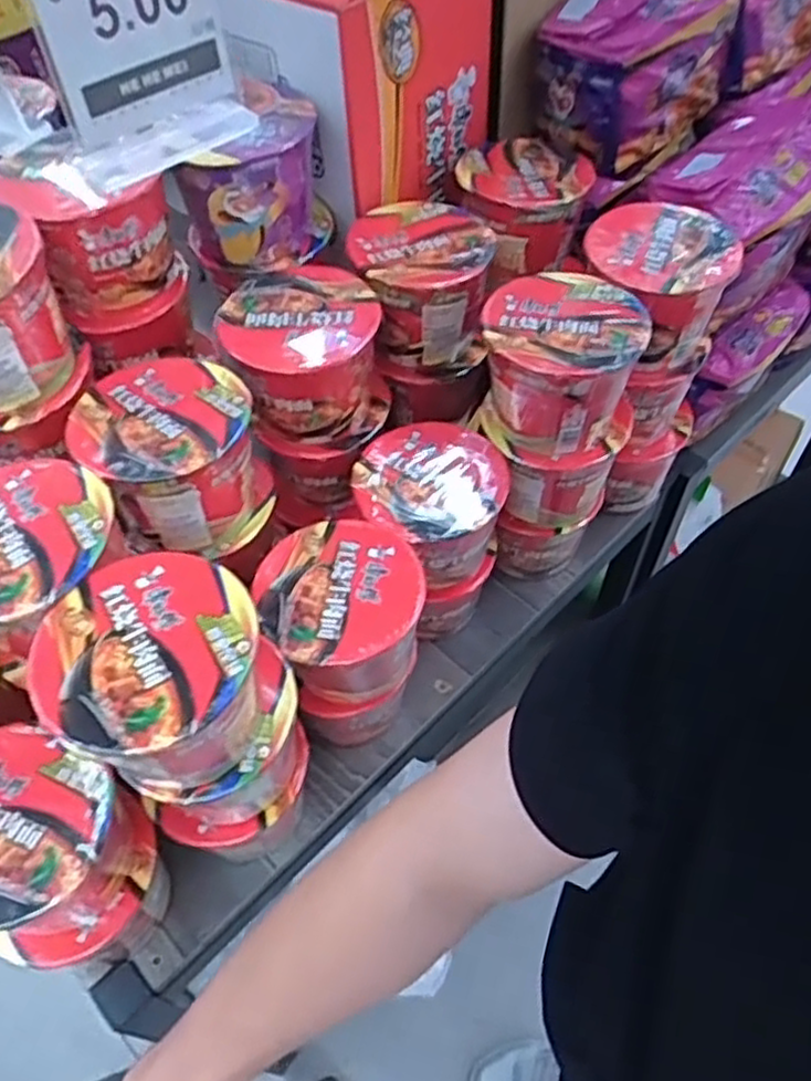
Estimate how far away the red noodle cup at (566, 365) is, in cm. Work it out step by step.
Edges: (556, 273), (556, 458)
True size ≈ 15.7 cm
Size in pixels = 458 − 273 = 185 px
Focal length ≈ 790 px
Depth = focal length × true size / size in pixels = 790 × 15.7 / 185 = 67.0 cm
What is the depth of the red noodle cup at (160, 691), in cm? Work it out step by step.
Edges: (148, 553), (148, 794)
True size ≈ 15.7 cm
Size in pixels = 794 − 553 = 241 px
Depth = focal length × true size / size in pixels = 790 × 15.7 / 241 = 51.5 cm
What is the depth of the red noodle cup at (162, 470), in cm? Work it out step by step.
Edges: (170, 357), (170, 550)
True size ≈ 15.4 cm
Size in pixels = 550 − 357 = 193 px
Depth = focal length × true size / size in pixels = 790 × 15.4 / 193 = 63.0 cm
